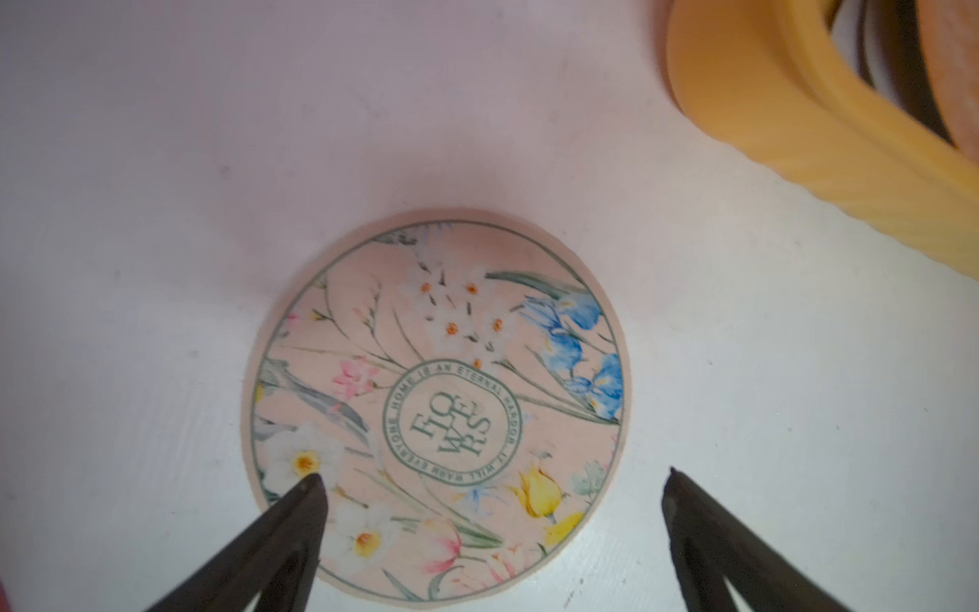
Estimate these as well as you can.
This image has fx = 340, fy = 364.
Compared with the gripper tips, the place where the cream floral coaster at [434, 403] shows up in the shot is higher.
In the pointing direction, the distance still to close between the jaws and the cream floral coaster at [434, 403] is 56mm.
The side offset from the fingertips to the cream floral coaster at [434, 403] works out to 25mm left.
